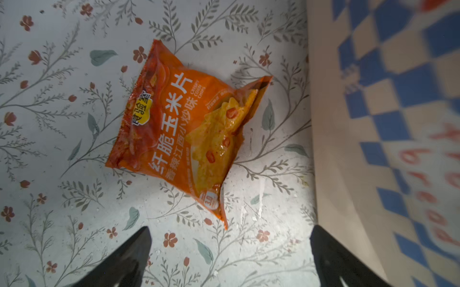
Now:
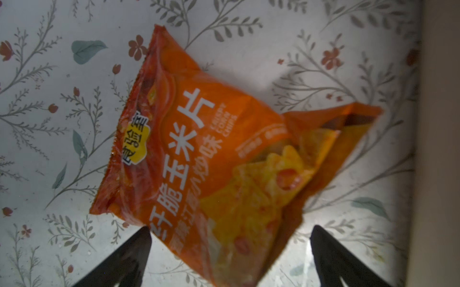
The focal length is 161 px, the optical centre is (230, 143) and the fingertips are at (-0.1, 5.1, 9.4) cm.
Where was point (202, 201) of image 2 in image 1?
[186, 136]
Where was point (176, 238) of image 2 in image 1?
[170, 170]
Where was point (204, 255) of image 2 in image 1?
[189, 175]
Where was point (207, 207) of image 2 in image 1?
[189, 139]
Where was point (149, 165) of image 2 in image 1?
[151, 125]
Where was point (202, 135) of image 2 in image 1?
[185, 97]
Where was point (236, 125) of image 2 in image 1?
[205, 91]
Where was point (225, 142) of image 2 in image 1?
[199, 101]
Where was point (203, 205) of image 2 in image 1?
[187, 138]
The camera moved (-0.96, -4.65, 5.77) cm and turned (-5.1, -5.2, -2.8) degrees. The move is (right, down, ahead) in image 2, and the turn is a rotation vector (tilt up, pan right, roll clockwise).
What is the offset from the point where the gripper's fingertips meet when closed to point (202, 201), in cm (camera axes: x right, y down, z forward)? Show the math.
In image 1: (186, 136)
Lens distortion: small
With the camera's turn undone = (186, 136) rotated by (5.1, 5.2, 2.8) degrees = (202, 120)
Disparity in y = 120 - 201 = -81 px
Pixels from centre = 120 - 143 = -23 px
Depth = (focal length × move down - pixels from centre × move ahead) / disparity = (161 × (-4.65) - (-23) × 5.77) / (-81) = (-748.65 - (-132.71)) / (-81) = -615.94 / (-81) = 7.6 cm
Right of the camera = (x - centre x) × depth / focal length = (202 - 230) × 7.6 / 161 = -1.3 cm
Down from the camera = (y - centre y) × depth / focal length = (201 - 143) × 7.6 / 161 = 2.7 cm
Offset = (right, down, depth) - fingertips = (-1.3, 2.7, 7.6) - (-0.1, 5.1, 9.4) = (-1.2, -2.4, -1.8) cm
Would closing now pinch that exact spot? no
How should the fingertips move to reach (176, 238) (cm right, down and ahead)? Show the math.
In image 1: (170, 170)
Lens distortion: small
With the camera's turn undone = (170, 170) rotated by (5.1, 5.2, 2.8) degrees = (186, 152)
Disparity in y = 152 - 238 = -86 px
Pixels from centre = 152 - 143 = 9 px
Depth = (focal length × move down - pixels from centre × move ahead) / disparity = (161 × (-4.65) - 9 × 5.77) / (-86) = (-748.65 - 51.93) / (-86) = -800.58 / (-86) = 9.3 cm
Right of the camera ≈ -3.1 cm
Down from the camera ≈ 5.1 cm
Offset = (right, down, depth) - fingertips = (-3.1, 5.1, 9.3) - (-0.1, 5.1, 9.4) = (-3.0, 0.0, -0.1) cm
Would closing now pinch that exact spot? maybe
